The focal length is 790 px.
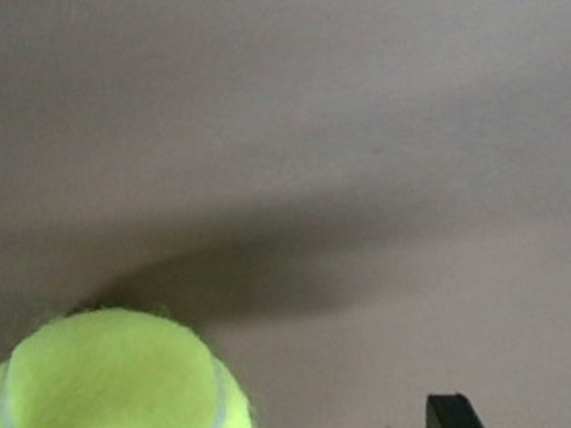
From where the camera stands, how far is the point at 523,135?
0.655 ft

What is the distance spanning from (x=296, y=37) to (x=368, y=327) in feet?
0.277

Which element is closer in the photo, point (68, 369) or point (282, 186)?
point (68, 369)

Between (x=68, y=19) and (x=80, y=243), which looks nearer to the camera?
(x=68, y=19)

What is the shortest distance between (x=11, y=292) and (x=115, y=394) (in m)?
0.047

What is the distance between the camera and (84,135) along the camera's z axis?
0.181 meters

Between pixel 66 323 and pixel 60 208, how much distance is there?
0.027 meters

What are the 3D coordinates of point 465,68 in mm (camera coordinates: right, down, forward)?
(43, -35, 188)

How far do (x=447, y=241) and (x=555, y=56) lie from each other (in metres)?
0.055

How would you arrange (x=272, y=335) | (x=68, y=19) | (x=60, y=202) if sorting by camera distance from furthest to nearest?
(x=272, y=335) > (x=60, y=202) > (x=68, y=19)

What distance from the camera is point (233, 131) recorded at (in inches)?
7.34

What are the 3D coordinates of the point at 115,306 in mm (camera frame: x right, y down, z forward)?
(-44, 23, 204)

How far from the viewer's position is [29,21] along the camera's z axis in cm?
16.6

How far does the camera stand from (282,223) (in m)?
0.201

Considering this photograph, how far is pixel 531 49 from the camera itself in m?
0.188

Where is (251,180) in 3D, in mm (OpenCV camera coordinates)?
(-8, -8, 193)

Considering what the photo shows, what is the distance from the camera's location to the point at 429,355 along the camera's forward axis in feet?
0.748

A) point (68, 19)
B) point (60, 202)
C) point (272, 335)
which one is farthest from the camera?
point (272, 335)

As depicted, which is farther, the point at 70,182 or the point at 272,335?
the point at 272,335

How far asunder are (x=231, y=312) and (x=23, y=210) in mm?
60

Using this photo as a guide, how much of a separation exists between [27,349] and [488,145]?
0.394ft

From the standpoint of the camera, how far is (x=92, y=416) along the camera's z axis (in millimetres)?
163

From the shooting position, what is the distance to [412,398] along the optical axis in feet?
0.769
